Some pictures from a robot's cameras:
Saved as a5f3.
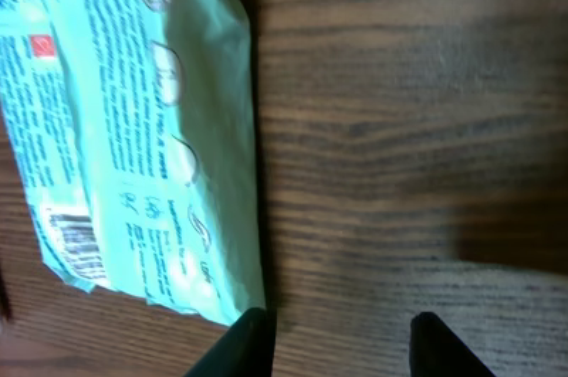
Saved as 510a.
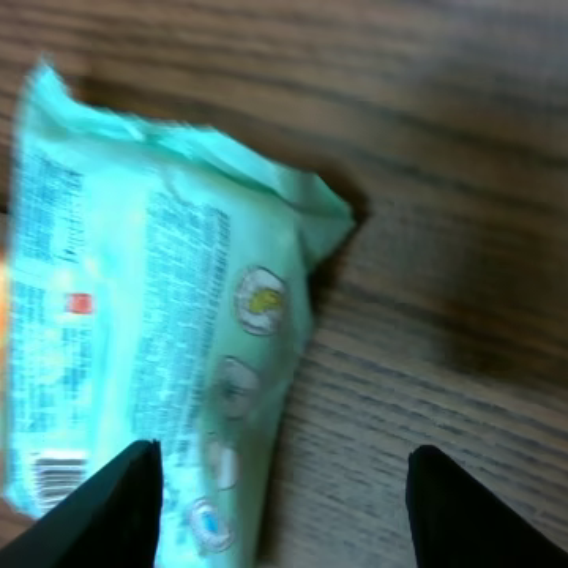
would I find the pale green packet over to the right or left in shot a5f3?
Left.
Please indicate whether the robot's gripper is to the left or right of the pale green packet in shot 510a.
Right.
